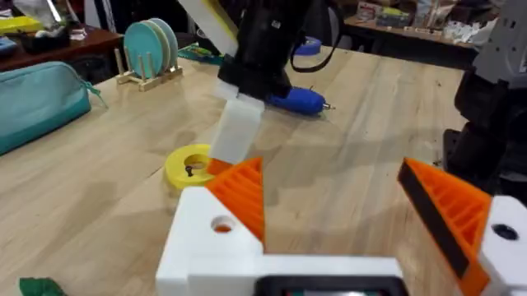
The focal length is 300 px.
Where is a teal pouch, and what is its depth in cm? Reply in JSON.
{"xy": [44, 90], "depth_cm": 49.0}
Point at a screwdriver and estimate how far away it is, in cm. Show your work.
Position in the image: (305, 102)
Edge pixels: (298, 112), (305, 89)
Size in the image = sqrt((305 - 298)^2 + (112 - 89)^2) = 24 px
True size: about 4.7 cm
Distance from the camera = focal length * true size / size in the image = 300 * 4.7 / 24 = 58.8 cm
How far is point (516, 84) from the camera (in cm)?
32.6
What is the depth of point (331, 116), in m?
0.586
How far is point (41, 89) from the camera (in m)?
0.487
